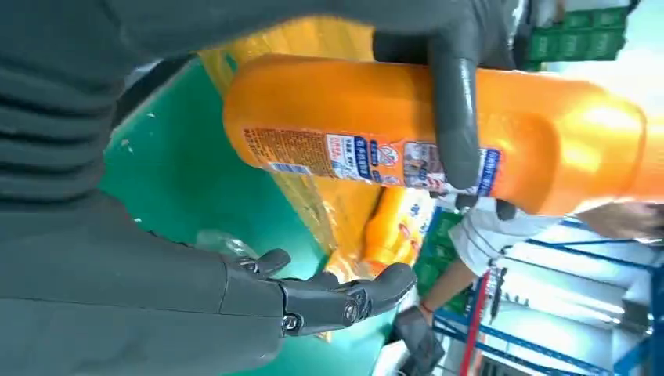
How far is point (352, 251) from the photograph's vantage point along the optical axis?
526 millimetres

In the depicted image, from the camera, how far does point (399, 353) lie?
100.0cm

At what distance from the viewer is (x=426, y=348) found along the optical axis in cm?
91.9

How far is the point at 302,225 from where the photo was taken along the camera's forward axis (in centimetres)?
44.7

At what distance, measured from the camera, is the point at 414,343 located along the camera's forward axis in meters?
0.90

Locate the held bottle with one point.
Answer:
[352, 117]

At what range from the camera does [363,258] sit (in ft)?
1.74
